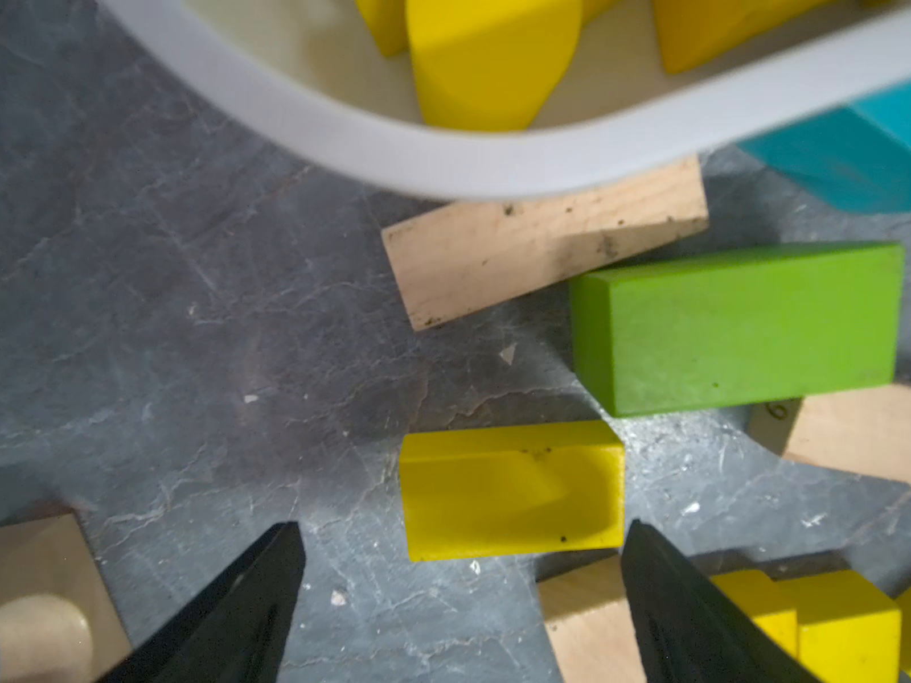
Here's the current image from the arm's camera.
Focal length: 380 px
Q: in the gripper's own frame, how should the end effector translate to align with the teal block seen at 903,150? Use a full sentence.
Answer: In its own frame, the gripper should go toward the teal block seen at 903,150 by 8.6cm right and 8.4cm up.
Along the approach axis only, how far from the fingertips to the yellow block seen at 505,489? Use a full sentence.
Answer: In the gripper's forward direction, the gap from the tips to the yellow block seen at 505,489 measures 0.9cm.
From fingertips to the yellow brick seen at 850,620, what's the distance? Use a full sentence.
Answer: The distance separating the yellow brick seen at 850,620 from the fingertips is 11.7cm.
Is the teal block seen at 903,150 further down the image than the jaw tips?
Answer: No.
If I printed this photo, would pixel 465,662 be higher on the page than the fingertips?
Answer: No.
